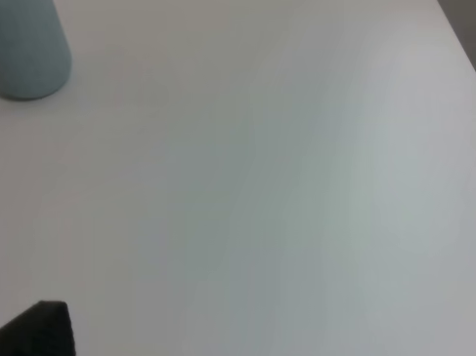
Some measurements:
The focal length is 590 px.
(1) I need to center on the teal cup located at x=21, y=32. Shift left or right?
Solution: left
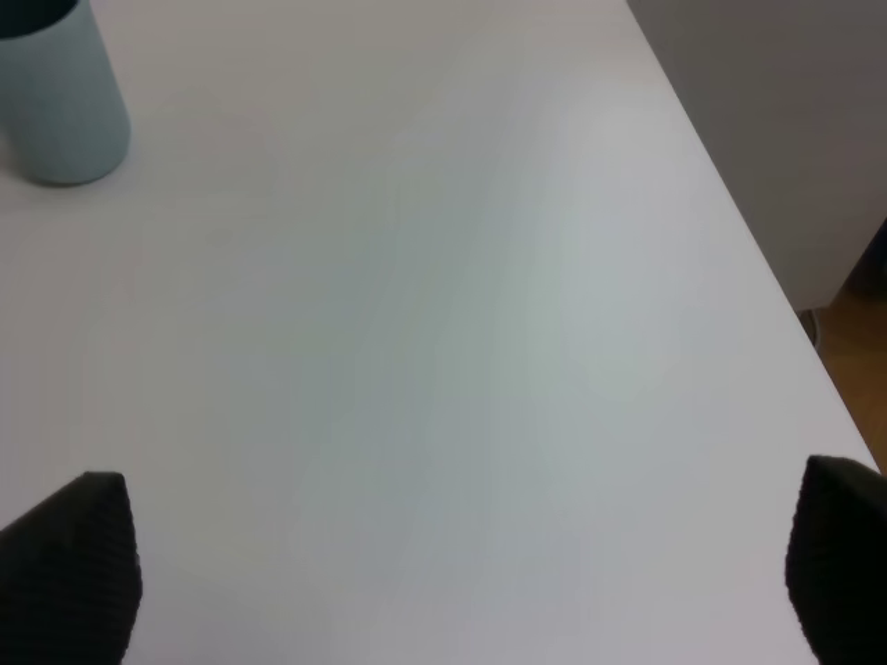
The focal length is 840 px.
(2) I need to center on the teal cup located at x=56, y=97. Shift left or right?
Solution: left
